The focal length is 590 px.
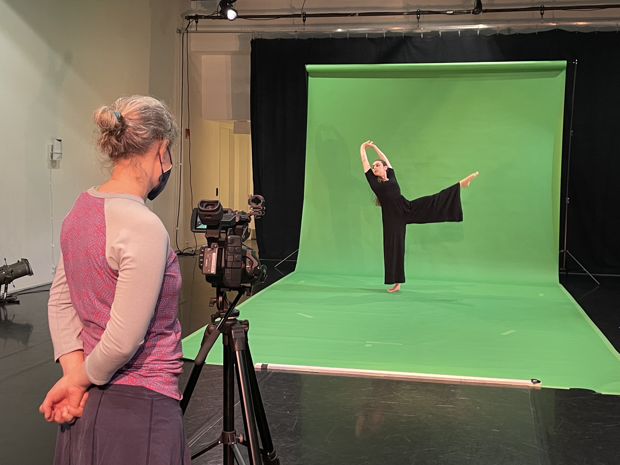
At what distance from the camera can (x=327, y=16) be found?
25.6ft

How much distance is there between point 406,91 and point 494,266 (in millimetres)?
2175

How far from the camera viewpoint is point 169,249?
3.65ft

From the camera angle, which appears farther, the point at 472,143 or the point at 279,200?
the point at 279,200

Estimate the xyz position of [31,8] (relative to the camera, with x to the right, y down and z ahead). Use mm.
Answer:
(-2594, -2094, 5484)

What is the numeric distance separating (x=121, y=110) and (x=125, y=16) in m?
6.72

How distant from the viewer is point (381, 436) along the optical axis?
2.41 metres

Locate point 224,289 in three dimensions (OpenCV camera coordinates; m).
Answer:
(-0.24, 0.16, 1.65)

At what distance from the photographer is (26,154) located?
18.0 ft

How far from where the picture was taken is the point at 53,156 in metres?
5.85

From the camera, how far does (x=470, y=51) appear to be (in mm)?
7398

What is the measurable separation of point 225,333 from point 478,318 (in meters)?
3.54

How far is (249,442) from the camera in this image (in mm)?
1373

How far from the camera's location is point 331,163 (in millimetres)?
6805

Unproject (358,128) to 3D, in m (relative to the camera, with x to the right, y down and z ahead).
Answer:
(0.56, -1.20, 6.77)

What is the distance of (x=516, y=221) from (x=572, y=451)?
173 inches

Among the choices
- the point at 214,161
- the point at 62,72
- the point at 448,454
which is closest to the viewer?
the point at 448,454

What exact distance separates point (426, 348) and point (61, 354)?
2.92m

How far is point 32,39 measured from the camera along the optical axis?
18.1ft

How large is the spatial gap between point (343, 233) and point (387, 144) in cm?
113

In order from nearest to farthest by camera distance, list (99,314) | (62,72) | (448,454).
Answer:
(99,314) < (448,454) < (62,72)

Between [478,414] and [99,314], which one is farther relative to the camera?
[478,414]

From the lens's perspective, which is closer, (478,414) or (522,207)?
(478,414)
